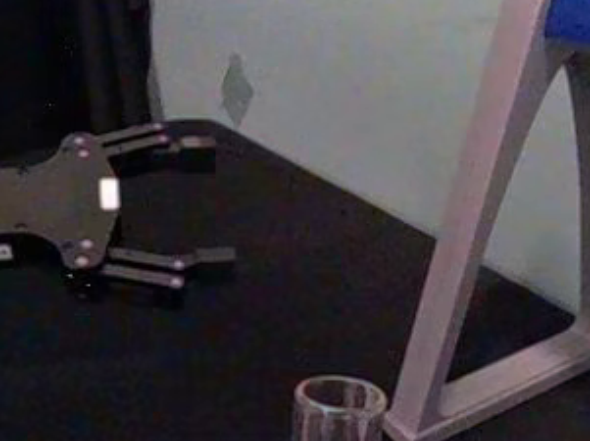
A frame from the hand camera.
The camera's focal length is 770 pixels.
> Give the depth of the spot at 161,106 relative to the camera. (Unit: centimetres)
100 cm
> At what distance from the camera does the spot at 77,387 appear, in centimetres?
44 cm
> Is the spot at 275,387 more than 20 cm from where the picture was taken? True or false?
true
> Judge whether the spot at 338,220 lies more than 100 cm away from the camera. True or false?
false
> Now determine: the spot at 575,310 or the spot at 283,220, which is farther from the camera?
the spot at 283,220
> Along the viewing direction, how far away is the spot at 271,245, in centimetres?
60 cm
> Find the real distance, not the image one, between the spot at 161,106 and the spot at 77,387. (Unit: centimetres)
61 cm
